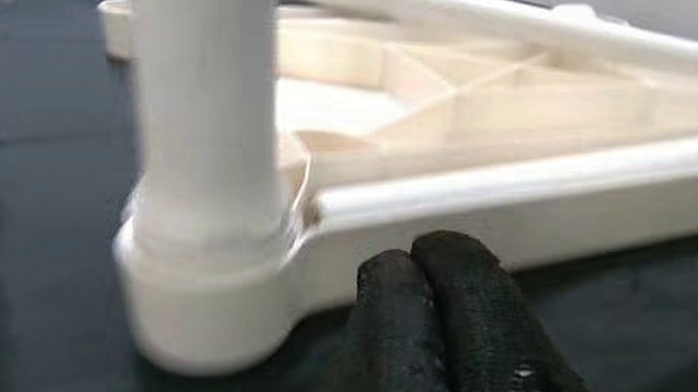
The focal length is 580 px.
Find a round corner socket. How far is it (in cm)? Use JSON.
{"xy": [206, 316], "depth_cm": 16.6}
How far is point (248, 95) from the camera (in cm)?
14.6
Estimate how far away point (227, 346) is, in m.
0.174
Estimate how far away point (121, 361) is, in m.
0.178
